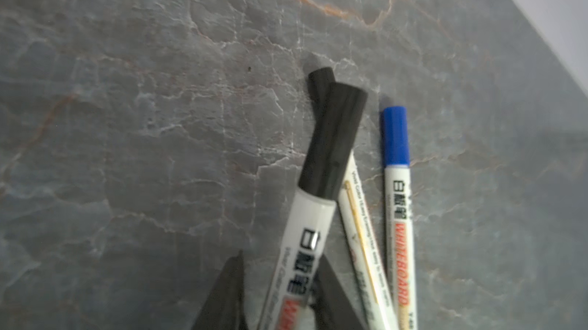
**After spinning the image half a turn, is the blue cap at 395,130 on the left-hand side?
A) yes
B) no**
A) yes

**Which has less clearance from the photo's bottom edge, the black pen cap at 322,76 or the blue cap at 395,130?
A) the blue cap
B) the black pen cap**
A) the blue cap

